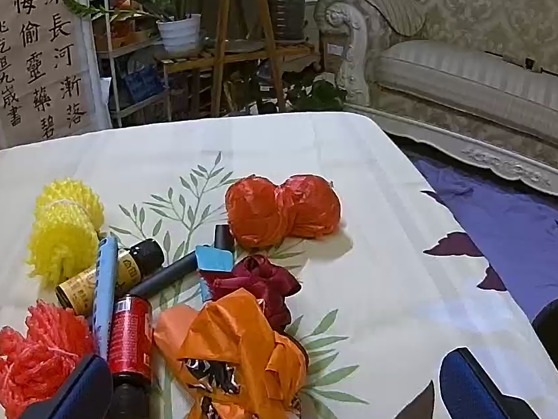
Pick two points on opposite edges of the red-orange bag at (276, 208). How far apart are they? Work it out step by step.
Actual span ≈ 7.6 cm
Opposite edges: (228, 218), (338, 197)
Span in pixels = √((338 − 228)² + (218 − 197)²) = 112 px
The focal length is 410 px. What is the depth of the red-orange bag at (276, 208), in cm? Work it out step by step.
Depth = focal length × actual span ÷ span in pixels = 410 × 7.6 ÷ 112 = 27.8 cm
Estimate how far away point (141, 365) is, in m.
0.179
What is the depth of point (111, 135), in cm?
43.2
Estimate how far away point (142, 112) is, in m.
1.523
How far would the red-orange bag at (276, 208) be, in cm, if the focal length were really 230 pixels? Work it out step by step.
Depth = focal length × actual span ÷ span in pixels = 230 × 7.6 ÷ 112 = 15.6 cm
